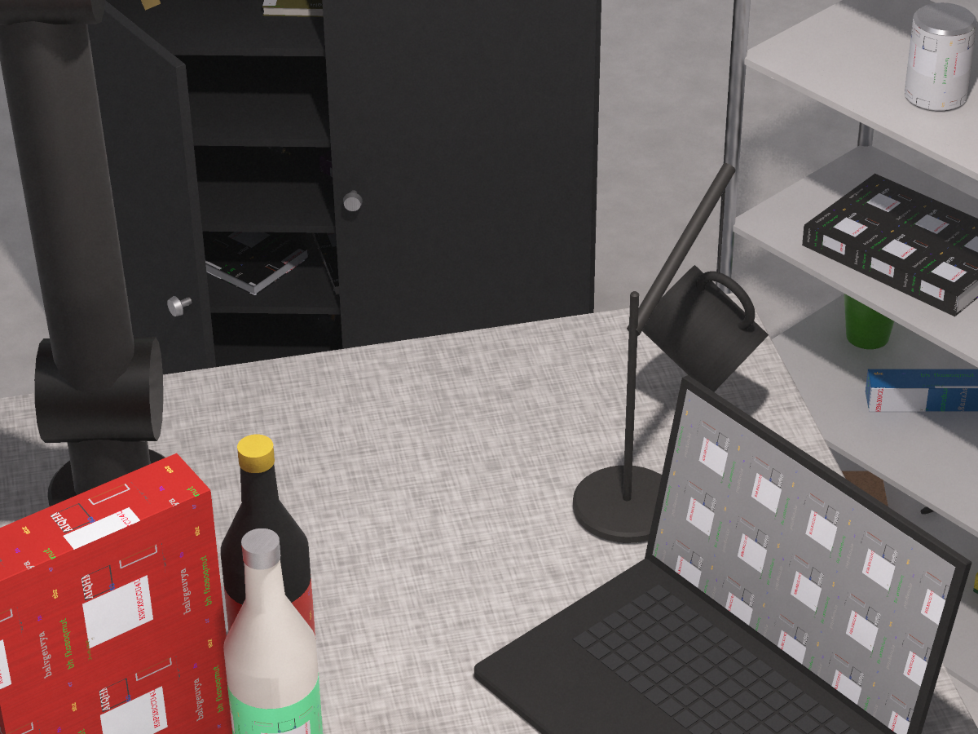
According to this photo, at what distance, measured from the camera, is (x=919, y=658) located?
202.6cm

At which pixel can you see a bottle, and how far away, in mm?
(270, 651), 1895 mm

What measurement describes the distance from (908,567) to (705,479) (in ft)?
0.78

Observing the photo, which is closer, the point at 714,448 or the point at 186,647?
the point at 186,647

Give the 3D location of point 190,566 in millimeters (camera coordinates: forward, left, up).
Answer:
(1932, 246, -164)

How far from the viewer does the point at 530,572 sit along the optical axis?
2266 millimetres

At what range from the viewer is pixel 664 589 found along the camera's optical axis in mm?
2228

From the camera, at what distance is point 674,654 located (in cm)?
216.1

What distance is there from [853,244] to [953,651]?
58.7cm

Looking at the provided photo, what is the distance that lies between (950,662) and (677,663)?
1.07 meters

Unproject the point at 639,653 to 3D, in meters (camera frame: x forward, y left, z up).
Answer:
(2.162, -0.139, -0.264)

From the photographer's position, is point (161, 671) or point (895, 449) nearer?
point (161, 671)

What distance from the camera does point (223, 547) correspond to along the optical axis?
201.2 centimetres

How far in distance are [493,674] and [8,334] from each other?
1785 millimetres

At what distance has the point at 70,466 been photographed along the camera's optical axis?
234.2 centimetres

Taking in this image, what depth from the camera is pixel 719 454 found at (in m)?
2.15

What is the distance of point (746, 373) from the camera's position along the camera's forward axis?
2507 mm

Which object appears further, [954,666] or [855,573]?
[954,666]
